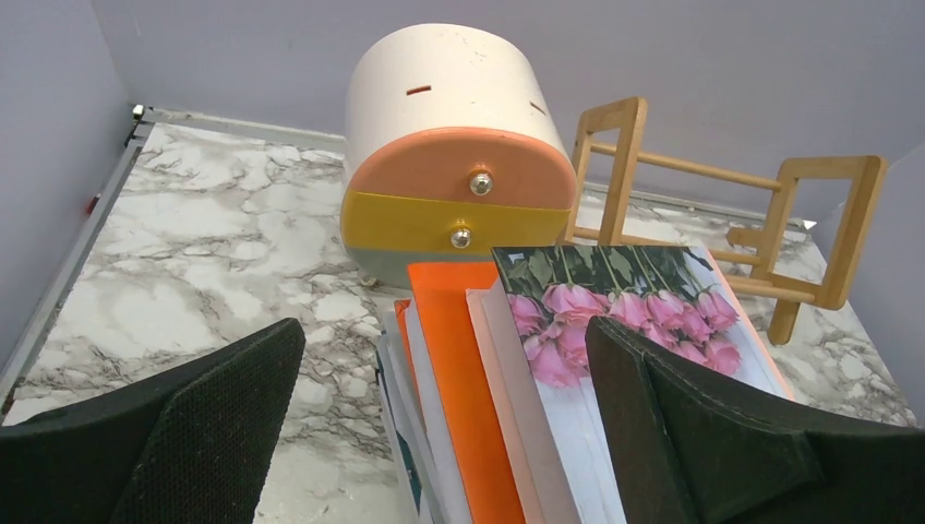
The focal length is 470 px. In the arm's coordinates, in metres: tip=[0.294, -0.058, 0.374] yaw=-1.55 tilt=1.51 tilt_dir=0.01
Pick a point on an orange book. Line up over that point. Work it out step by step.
Orange book: at (441, 278)
Where the gripper would land: (352, 514)
Error right in the picture ≈ 0.018 m
Error up in the picture ≈ 0.082 m
Picture right, in the arm's axes = (cos(yaw), sin(yaw)) = (cos(-1.55), sin(-1.55)) = (0.021, -1.000)
Picture up, in the arm's axes = (-sin(yaw), cos(yaw)) = (1.000, 0.021)
Move = error right × picture right + error up × picture up = 0.018 × (0.021, -1.000) + 0.082 × (1.000, 0.021) = (0.082, -0.016) m
Target = tip + move = (0.294, -0.058) + (0.082, -0.016) = (0.376, -0.074) m
Distance to move = √(0.082² + (-0.016)²) = 0.084 m
Already lined up (within 0.02 m)? 0.084 ≥ 0.02, so no
